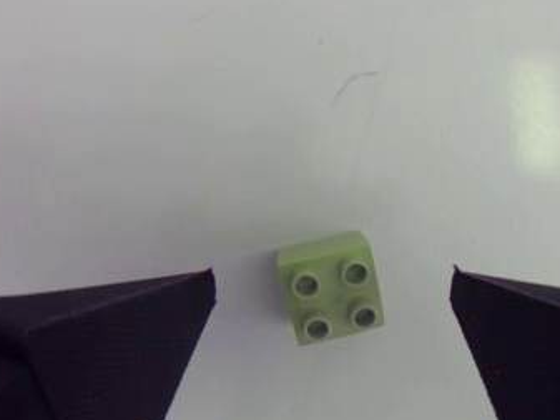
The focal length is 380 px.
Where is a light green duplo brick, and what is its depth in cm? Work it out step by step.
Position in the image: (326, 271)
Opposite edges: (286, 298), (376, 276)
Size in the image = √((376 - 286)² + (298 - 276)²) = 93 px
True size ≈ 3.1 cm
Distance = focal length × true size / size in the image = 380 × 3.1 / 93 = 12.7 cm
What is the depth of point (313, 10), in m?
0.130
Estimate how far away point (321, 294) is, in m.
0.119
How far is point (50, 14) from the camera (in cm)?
11.5
